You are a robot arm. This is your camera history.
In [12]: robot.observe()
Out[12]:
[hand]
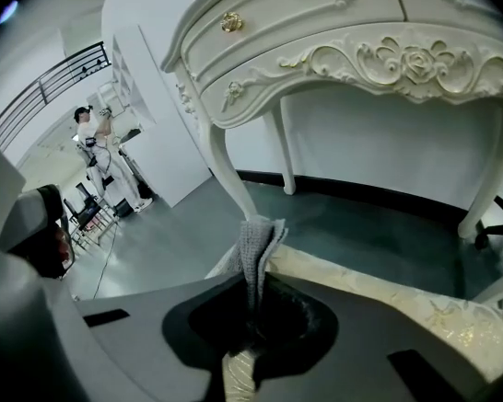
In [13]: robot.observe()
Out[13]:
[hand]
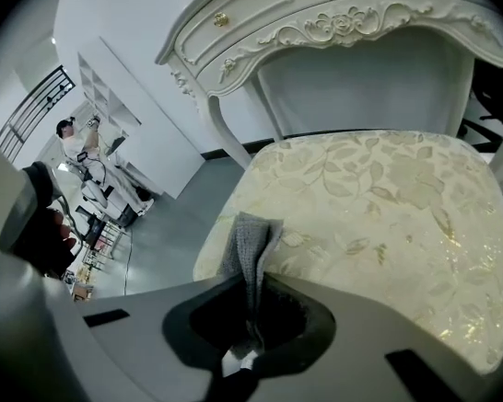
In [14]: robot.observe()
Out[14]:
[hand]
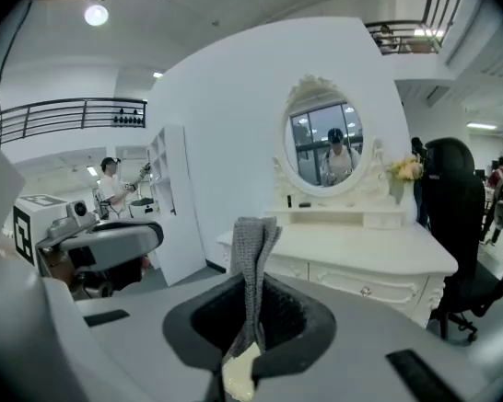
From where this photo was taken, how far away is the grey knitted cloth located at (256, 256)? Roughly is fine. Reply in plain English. From the lens, the grey knitted cloth located at (256, 256) is about 10 centimetres away.
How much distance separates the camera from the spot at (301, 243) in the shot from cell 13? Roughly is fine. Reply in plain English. The spot at (301, 243) in the shot from cell 13 appears at a camera distance of 10 centimetres.
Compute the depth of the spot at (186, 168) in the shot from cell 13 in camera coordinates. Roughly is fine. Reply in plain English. As far as I can tell, the spot at (186, 168) in the shot from cell 13 is 142 centimetres from the camera.
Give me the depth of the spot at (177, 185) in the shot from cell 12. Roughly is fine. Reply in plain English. The spot at (177, 185) in the shot from cell 12 has a depth from the camera of 131 centimetres.
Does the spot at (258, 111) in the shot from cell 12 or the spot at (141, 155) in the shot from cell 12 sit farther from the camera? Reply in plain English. Of the spot at (258, 111) in the shot from cell 12 and the spot at (141, 155) in the shot from cell 12, the more distant from the viewpoint is the spot at (141, 155) in the shot from cell 12.
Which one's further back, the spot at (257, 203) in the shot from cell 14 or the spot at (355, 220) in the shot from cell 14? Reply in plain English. Checking the spot at (257, 203) in the shot from cell 14 against the spot at (355, 220) in the shot from cell 14, the farther from the camera turns out to be the spot at (257, 203) in the shot from cell 14.
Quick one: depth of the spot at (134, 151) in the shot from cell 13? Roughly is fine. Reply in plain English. The range from the camera to the spot at (134, 151) in the shot from cell 13 is 102 centimetres.
